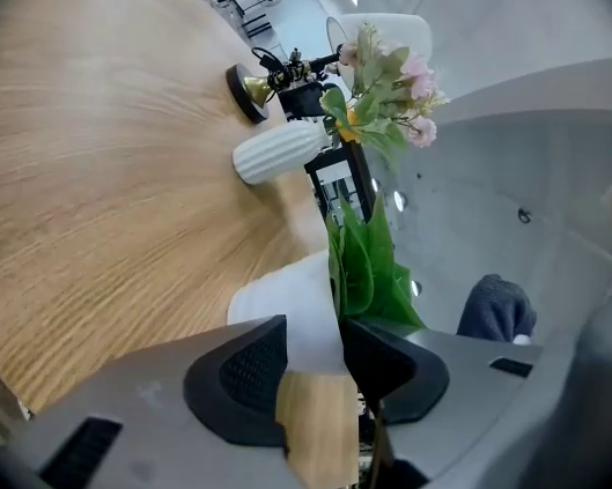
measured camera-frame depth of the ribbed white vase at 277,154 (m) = 0.193
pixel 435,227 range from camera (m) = 4.013
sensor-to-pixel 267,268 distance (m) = 0.229
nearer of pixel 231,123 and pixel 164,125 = pixel 164,125
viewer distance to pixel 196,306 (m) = 0.113
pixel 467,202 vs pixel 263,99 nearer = pixel 263,99
